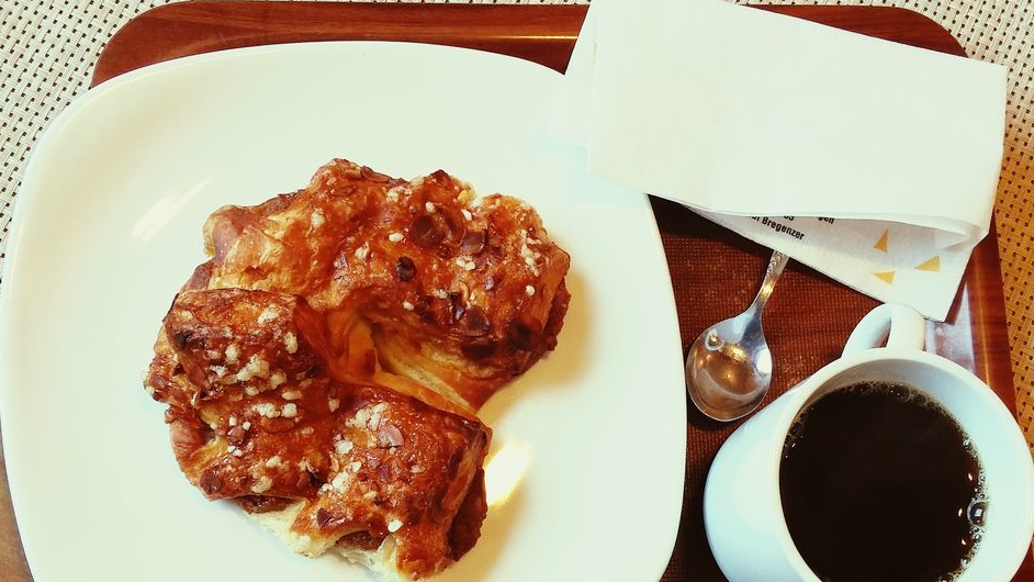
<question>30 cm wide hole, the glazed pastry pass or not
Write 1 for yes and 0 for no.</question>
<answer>1</answer>
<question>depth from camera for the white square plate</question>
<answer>Roughly 39.9 cm</answer>
